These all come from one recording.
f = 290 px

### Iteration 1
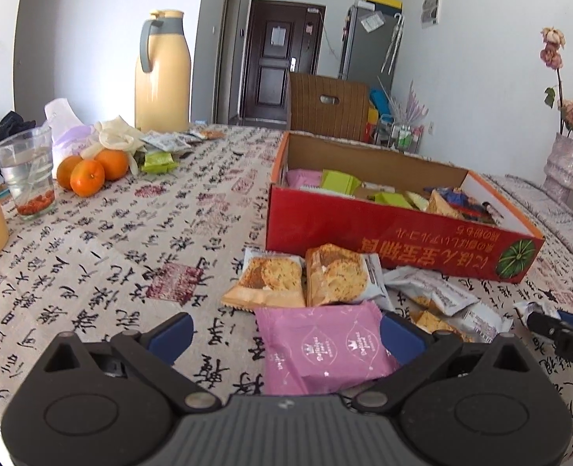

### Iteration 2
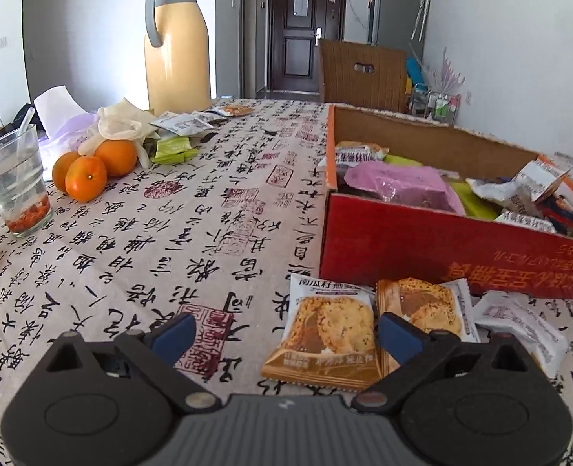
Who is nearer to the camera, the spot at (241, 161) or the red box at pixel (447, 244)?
The red box at pixel (447, 244)

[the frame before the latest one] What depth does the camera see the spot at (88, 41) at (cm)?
Around 209.8 cm

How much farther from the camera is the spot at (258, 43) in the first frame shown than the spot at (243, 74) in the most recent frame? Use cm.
69.7 cm

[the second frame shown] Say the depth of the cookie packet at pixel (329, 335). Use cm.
Around 15.1 cm

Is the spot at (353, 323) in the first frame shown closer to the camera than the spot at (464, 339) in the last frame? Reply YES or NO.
NO

